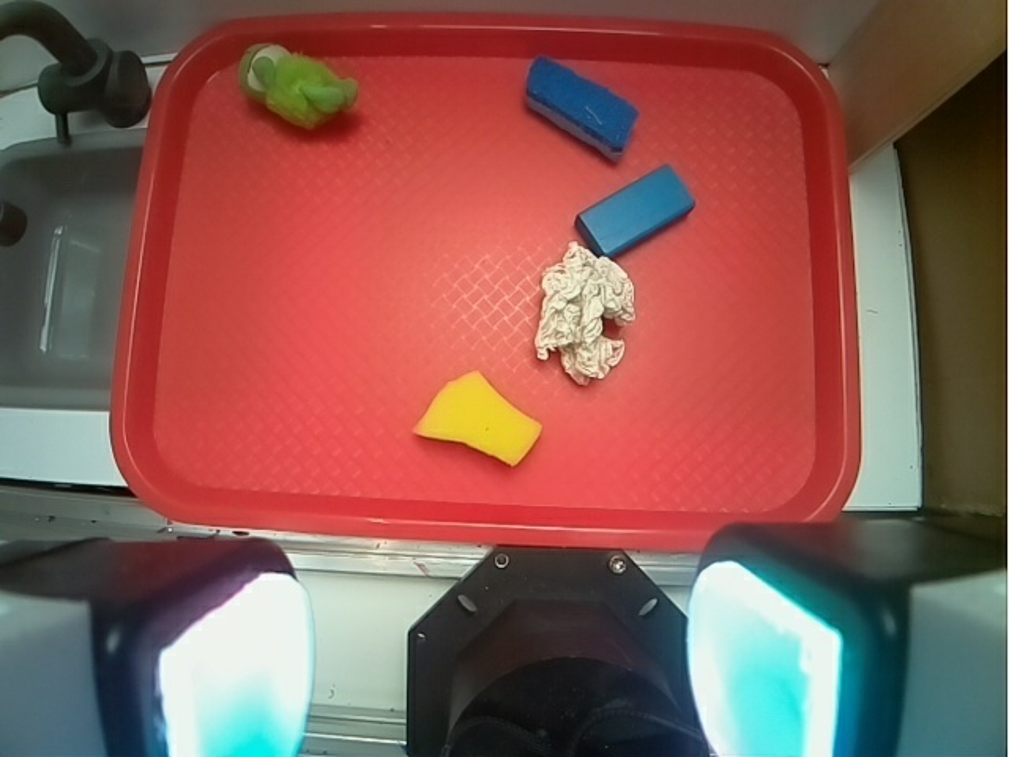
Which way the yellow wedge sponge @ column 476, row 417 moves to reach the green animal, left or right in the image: left.
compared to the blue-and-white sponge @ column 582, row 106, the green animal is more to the left in this shot.
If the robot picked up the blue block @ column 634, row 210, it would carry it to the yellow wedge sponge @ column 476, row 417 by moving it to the left in the frame.
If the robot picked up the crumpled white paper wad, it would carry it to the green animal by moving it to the left in the frame.
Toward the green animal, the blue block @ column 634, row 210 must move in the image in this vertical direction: up.
